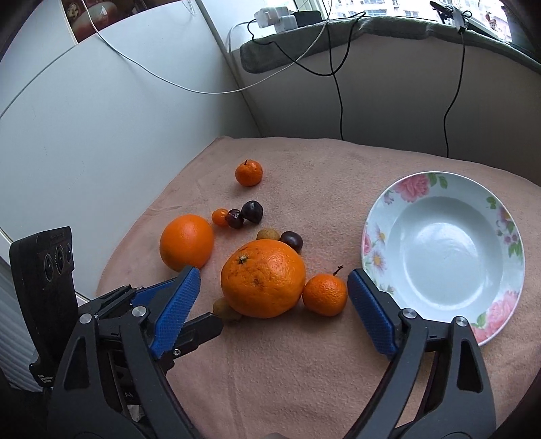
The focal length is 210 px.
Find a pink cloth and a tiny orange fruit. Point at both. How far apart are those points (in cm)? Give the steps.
Pink cloth: at (299, 374), depth ≈ 13.0 cm
Tiny orange fruit: at (249, 173), depth ≈ 29.3 cm
Difference in the image plane ≈ 19.6 cm
Depth difference = 29.3 − 13.0 = 16.3 cm
Distance = √(difference in the image plane² + depth difference²) = √(19.6² + 16.3²) = 25.5 cm
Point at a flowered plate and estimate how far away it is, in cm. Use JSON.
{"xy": [442, 244], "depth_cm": 15.0}
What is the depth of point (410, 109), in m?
0.295
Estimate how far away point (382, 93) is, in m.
0.307
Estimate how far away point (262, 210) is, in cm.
26.0
